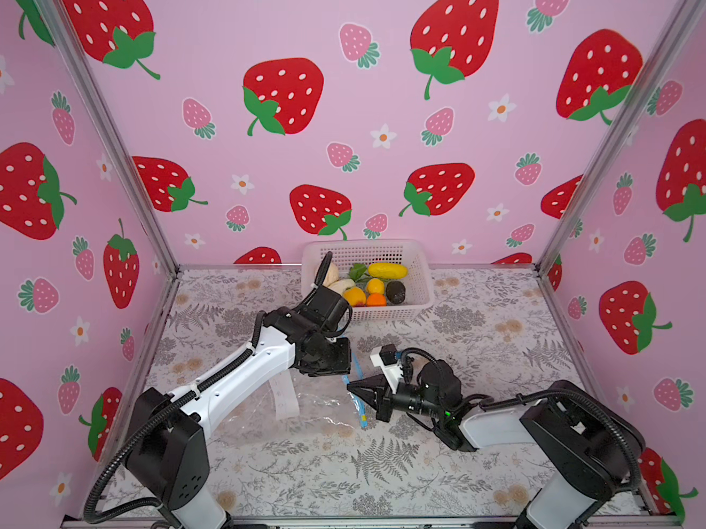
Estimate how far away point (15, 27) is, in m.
0.679
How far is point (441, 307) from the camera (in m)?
1.142
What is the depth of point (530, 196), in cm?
108.7
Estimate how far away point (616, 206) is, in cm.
95.8
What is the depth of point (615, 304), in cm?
95.9
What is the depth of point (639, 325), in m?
0.879
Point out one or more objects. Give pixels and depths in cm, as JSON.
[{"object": "yellow toy lemon", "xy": [375, 286], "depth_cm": 113.6}, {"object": "orange toy tangerine", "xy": [375, 299], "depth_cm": 110.8}, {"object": "yellow toy banana", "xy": [383, 270], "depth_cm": 116.8}]
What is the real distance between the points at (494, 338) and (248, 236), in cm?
77.0
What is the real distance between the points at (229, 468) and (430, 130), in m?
0.915
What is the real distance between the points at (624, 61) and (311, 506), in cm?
114.7
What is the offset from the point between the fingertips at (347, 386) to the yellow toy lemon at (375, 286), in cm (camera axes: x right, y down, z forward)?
8.8, -22.5, 30.7
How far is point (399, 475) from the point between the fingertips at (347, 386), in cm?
22.9
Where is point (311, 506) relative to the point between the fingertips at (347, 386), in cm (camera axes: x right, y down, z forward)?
-7.5, 24.4, -2.1
